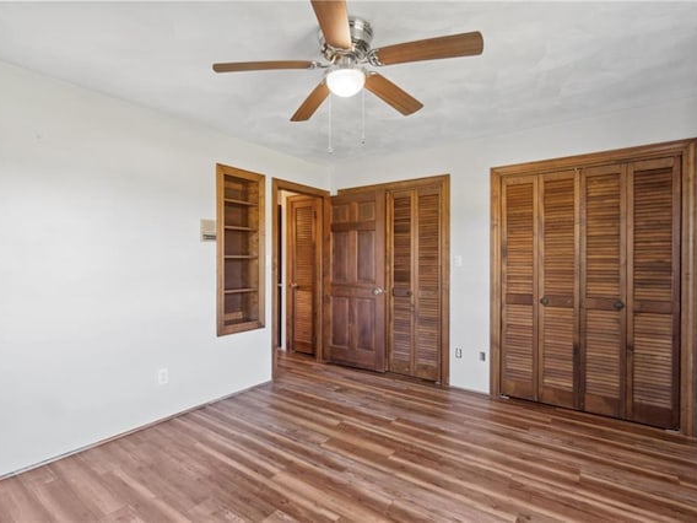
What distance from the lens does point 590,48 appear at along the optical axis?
2.15m

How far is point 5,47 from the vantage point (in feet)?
6.66

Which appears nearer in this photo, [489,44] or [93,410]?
[489,44]

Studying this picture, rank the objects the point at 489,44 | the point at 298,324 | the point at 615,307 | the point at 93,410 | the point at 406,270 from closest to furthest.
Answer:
the point at 489,44
the point at 93,410
the point at 615,307
the point at 406,270
the point at 298,324

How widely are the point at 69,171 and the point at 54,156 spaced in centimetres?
12

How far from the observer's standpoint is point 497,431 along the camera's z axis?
2.89 metres

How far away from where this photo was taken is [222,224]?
3.49m

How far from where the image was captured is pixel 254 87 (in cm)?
256

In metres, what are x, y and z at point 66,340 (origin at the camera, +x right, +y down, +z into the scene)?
(-1.89, 0.53, 2.45)

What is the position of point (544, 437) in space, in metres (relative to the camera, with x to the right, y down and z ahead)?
(1.44, 1.30, 2.80)

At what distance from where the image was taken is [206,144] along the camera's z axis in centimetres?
336

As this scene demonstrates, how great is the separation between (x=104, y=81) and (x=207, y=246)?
1.44 m

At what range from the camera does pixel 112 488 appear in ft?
6.91

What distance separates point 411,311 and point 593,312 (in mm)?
1651

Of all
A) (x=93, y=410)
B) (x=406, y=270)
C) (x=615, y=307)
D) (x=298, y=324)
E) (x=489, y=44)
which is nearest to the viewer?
(x=489, y=44)

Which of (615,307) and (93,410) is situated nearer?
(93,410)

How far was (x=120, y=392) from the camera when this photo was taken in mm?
2733

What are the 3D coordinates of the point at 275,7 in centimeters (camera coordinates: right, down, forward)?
(-35, -120, 176)

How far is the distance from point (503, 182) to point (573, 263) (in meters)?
0.95

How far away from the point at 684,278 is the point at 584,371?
3.34 ft

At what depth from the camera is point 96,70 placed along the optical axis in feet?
7.57

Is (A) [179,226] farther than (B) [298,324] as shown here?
No

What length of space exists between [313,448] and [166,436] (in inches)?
44.1
